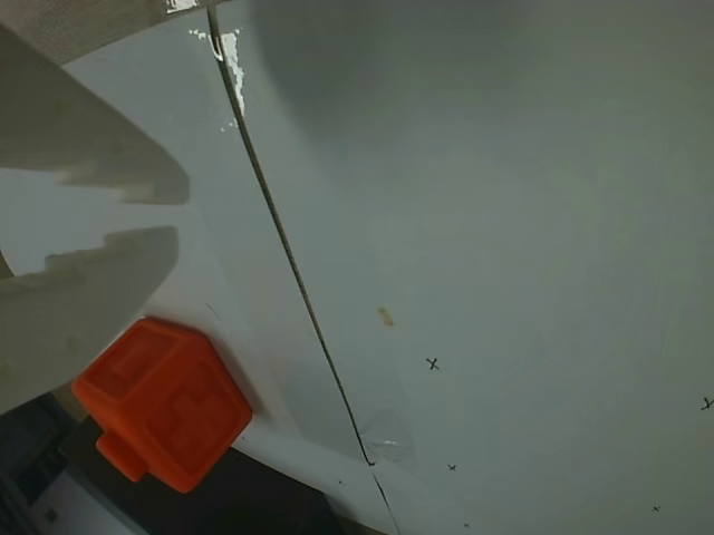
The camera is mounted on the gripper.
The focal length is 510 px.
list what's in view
Two pale gripper fingers, an orange-red block with a knob on its side, and a whitish surface with a dark seam and small x marks.
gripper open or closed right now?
Open, slightly
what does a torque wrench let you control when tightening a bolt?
How much torque is applied
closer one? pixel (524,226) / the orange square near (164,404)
Pixel (524,226).
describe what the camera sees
A wrist camera view of a pale work surface with a dark seam running across it, a bright object near the lower left, and the gripper's fingers at the left edge.
